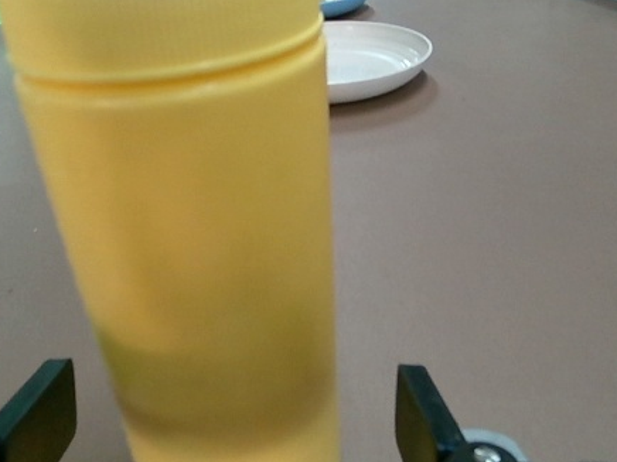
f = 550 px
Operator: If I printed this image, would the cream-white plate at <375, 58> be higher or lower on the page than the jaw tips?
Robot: Higher.
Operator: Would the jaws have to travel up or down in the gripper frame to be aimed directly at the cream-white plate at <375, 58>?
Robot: Up.
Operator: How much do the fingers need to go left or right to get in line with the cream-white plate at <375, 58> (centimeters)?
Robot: 11.0 centimeters right.
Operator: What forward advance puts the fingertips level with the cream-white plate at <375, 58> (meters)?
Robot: Around 0.382 meters.
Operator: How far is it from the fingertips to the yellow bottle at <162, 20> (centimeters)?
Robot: Around 11.7 centimeters.
